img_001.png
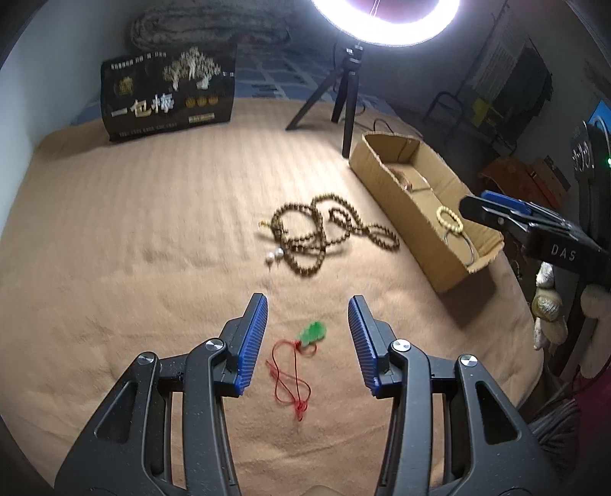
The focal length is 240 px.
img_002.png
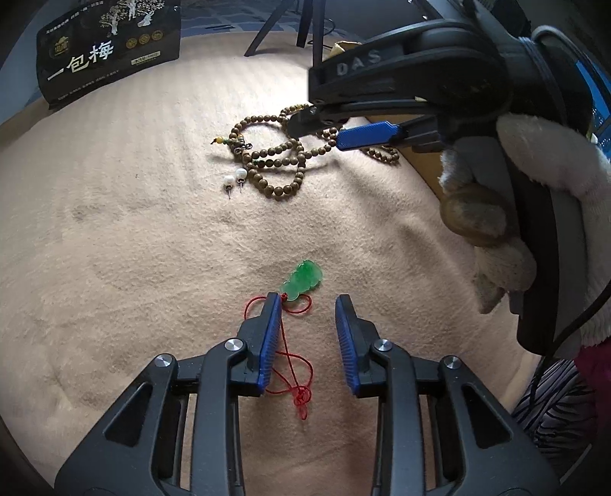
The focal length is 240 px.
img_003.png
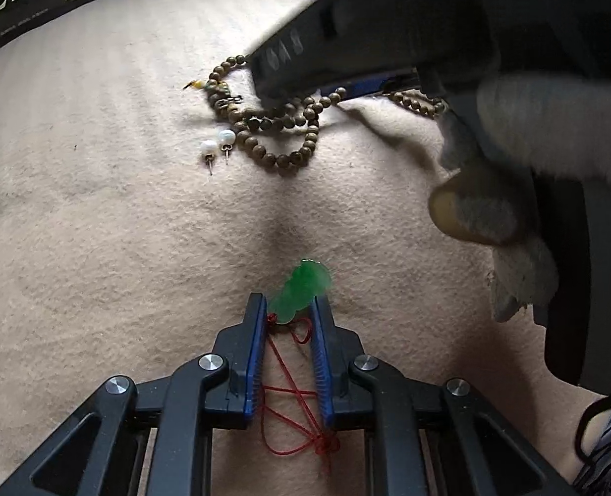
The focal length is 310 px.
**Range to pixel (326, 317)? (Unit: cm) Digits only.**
10.4

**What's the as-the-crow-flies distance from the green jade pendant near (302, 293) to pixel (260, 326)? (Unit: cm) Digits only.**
3.1

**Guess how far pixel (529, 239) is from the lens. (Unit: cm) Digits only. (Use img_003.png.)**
7.7

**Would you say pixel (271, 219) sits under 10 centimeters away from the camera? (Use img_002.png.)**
nope

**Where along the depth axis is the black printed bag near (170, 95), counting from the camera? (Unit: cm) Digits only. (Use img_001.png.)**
28.1

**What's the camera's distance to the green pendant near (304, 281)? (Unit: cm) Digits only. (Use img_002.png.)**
14.7

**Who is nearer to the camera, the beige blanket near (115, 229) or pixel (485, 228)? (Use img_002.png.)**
pixel (485, 228)

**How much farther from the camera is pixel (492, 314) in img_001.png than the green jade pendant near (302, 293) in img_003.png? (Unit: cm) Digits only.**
15.5

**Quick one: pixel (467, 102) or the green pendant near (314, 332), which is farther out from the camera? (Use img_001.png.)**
pixel (467, 102)

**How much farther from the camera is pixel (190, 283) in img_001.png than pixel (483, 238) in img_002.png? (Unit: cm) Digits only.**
13.0

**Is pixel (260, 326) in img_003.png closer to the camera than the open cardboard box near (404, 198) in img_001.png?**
yep

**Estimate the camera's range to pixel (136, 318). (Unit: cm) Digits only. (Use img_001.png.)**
17.1

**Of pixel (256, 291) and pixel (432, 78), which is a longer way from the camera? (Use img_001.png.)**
pixel (432, 78)

